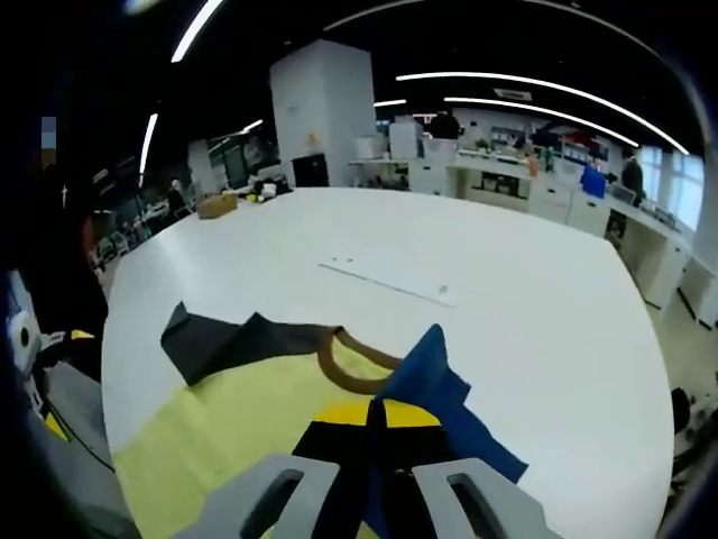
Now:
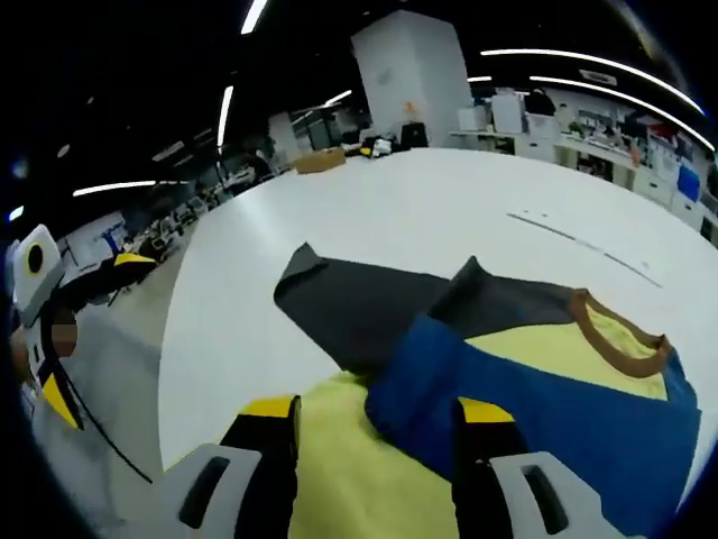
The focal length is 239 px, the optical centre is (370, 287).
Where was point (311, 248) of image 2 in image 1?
[183, 306]
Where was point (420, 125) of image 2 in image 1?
[320, 156]
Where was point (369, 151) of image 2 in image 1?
[255, 196]
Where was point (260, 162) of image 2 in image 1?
[176, 195]
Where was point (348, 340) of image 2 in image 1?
[191, 367]
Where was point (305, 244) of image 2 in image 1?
[181, 302]
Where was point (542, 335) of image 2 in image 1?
[287, 363]
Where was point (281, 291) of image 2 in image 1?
[164, 338]
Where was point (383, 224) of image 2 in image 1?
[231, 281]
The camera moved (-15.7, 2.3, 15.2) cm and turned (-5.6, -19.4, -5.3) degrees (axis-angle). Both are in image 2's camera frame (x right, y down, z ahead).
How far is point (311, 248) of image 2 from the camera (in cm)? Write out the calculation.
Match in image 1: (183, 306)
Lens distortion: too large to triangulate
Estimated depth ~ 37.3 cm
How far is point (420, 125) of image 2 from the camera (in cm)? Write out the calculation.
Match in image 1: (320, 156)
Lens distortion: too large to triangulate
Estimated depth ~ 213.5 cm
